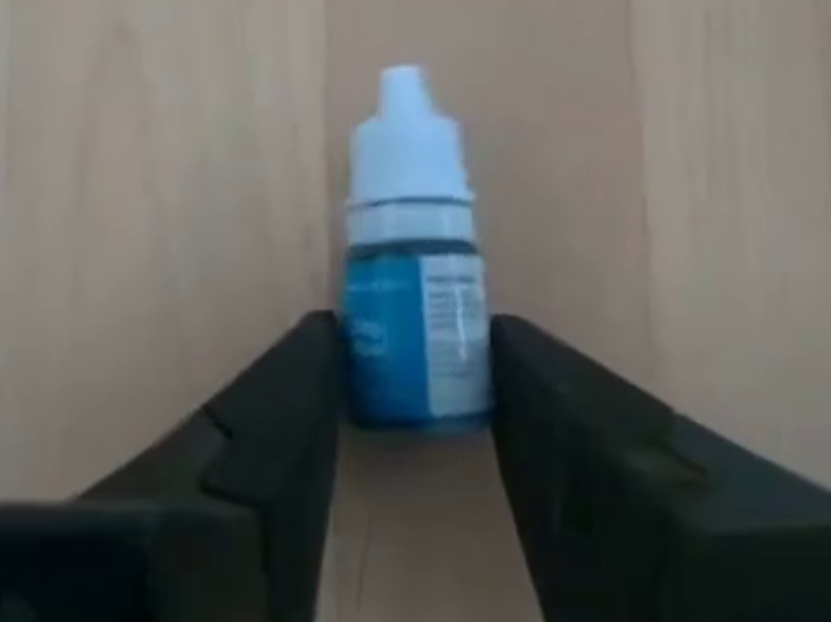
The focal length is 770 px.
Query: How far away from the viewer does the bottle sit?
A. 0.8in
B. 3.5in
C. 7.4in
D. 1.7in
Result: B. 3.5in
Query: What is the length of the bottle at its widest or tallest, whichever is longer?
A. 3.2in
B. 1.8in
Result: B. 1.8in
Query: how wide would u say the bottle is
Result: 0.6in.
